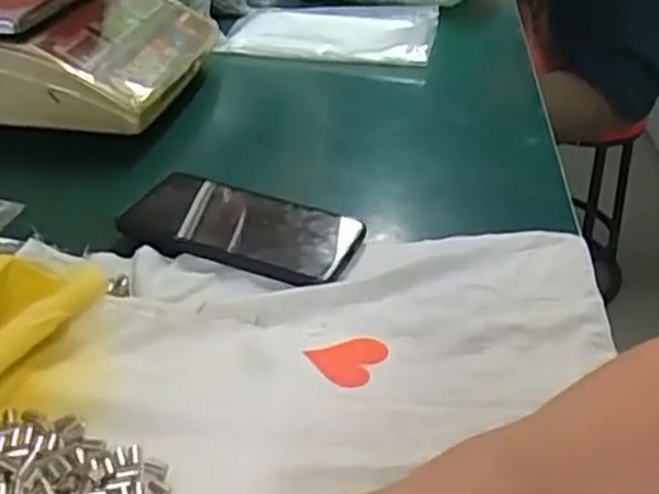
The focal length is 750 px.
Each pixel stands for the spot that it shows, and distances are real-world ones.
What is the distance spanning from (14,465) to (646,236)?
170.0 cm

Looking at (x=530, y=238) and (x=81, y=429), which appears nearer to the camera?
(x=81, y=429)

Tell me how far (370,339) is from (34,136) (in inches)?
15.11

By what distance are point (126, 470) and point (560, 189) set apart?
43.4cm

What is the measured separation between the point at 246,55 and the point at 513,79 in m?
0.551

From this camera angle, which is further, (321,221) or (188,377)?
(321,221)

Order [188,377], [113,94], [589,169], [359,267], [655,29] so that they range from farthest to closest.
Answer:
[589,169] → [655,29] → [113,94] → [359,267] → [188,377]

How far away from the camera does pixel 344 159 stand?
26.00 inches

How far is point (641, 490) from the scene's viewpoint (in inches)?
11.07

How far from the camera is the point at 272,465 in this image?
1.207 ft

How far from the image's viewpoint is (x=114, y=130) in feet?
2.145

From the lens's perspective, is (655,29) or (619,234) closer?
(655,29)

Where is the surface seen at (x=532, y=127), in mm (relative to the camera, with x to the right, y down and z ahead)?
(194, -114, 702)

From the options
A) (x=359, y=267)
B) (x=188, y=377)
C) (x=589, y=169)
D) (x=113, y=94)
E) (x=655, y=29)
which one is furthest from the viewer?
(x=589, y=169)

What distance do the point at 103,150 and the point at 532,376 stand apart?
1.397 feet

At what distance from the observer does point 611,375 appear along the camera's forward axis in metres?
0.327

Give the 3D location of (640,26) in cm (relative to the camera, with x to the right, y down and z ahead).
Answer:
(55.6, -39.5, 128.9)

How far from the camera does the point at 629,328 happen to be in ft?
5.999

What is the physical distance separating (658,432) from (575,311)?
180 millimetres

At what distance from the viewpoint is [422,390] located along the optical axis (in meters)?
0.412

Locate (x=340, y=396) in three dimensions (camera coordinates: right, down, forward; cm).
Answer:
(0.7, 8.0, 40.8)

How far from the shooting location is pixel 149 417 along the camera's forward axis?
394 millimetres

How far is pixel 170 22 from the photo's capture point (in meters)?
0.783
